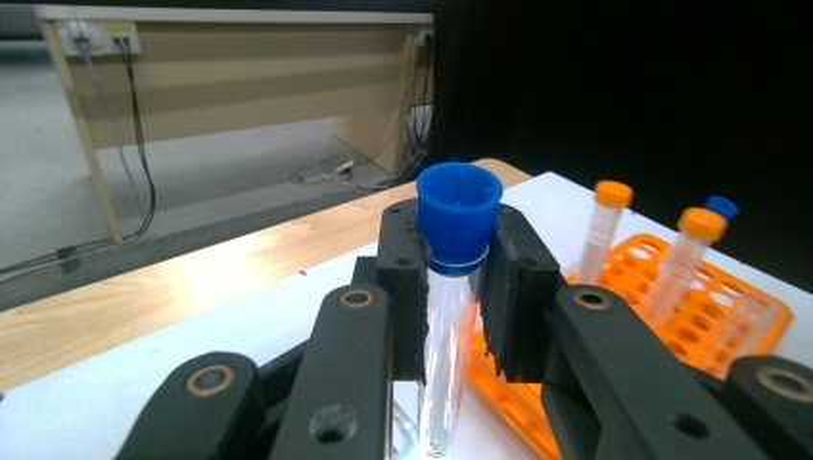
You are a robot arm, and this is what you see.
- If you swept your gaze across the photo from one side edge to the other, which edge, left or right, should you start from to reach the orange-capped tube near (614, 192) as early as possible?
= right
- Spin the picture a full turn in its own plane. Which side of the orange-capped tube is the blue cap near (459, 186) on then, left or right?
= left
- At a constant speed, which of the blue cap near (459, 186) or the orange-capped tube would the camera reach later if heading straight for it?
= the orange-capped tube
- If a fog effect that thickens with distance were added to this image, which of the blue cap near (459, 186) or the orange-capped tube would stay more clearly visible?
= the blue cap
